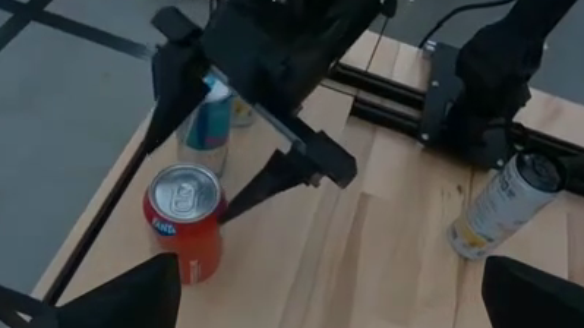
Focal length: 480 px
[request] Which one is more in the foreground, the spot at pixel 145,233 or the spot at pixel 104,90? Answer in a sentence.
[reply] Comparing how far the spot at pixel 145,233 and the spot at pixel 104,90 are from the camera, the nearer is the spot at pixel 145,233.
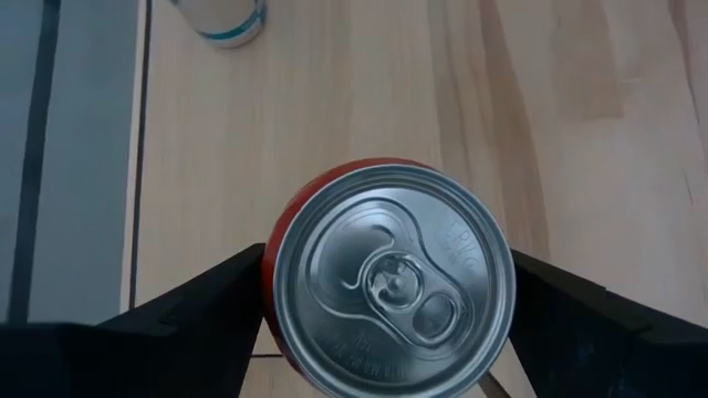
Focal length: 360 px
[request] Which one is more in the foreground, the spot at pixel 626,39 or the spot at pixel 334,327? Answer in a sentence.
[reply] Comparing how far the spot at pixel 626,39 and the spot at pixel 334,327 are from the camera, the nearer is the spot at pixel 334,327.
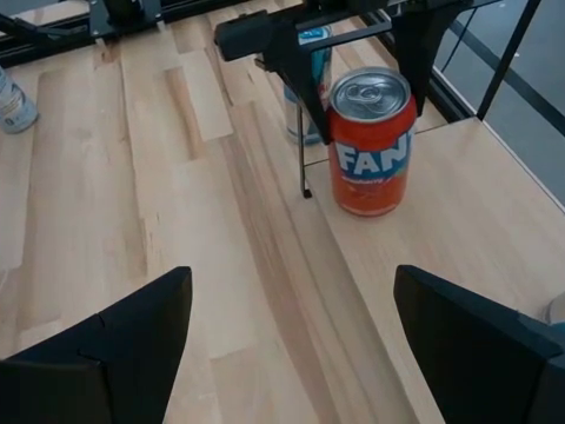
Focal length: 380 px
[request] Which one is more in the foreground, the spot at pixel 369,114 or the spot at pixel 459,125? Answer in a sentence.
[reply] Comparing how far the spot at pixel 369,114 and the spot at pixel 459,125 are from the camera, the nearer is the spot at pixel 369,114.
